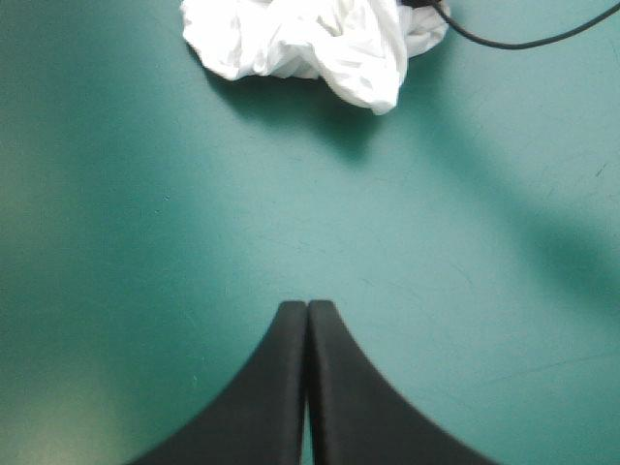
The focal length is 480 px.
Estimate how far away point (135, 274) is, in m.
0.377
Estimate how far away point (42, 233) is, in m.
0.383
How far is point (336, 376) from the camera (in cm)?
8.2
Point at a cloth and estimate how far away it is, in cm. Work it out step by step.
Position in the image: (295, 36)
Endpoints: (199, 57), (411, 57)
Span in the image = 411 - 199 = 212 px
True span ≈ 18.8 cm
Depth = focal length * true span / span in the image = 480 * 18.8 / 212 = 42.6 cm
